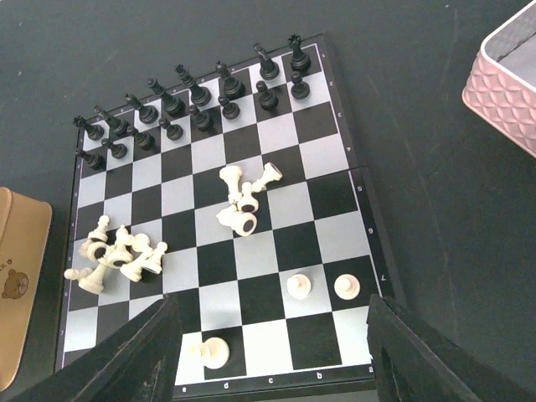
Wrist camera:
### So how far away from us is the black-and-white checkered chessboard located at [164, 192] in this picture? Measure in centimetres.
28.6 centimetres

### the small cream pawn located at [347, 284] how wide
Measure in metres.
0.016 metres

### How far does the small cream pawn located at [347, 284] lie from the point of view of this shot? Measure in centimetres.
20.6 centimetres

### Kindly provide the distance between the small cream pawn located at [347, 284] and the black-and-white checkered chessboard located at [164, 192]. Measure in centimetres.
17.1 centimetres

